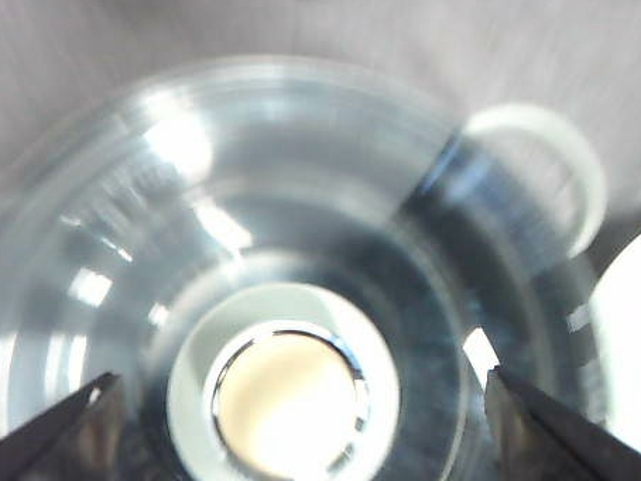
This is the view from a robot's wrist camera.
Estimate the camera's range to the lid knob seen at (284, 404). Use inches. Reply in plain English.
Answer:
In camera coordinates, the lid knob seen at (284, 404) has a depth of 6.8 inches.
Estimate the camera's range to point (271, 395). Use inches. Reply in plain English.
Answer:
In camera coordinates, point (271, 395) has a depth of 6.8 inches.
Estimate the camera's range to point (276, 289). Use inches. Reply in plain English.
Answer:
In camera coordinates, point (276, 289) has a depth of 7.9 inches.
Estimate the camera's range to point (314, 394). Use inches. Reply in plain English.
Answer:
In camera coordinates, point (314, 394) has a depth of 6.8 inches.
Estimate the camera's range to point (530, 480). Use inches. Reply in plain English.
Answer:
In camera coordinates, point (530, 480) has a depth of 4.2 inches.
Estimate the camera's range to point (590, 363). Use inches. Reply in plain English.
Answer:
In camera coordinates, point (590, 363) has a depth of 9.4 inches.
